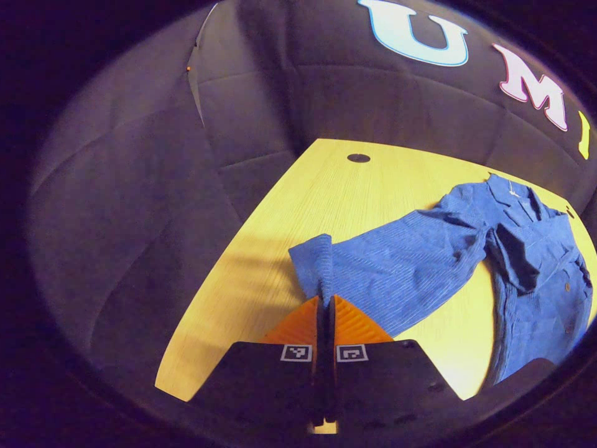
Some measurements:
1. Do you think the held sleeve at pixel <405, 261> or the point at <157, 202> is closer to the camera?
held sleeve at pixel <405, 261>
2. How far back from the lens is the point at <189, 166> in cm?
53.1
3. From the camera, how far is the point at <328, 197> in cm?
35.2
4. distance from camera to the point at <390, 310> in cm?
16.5
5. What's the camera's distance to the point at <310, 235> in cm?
28.0
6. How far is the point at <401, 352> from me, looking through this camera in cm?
5.9
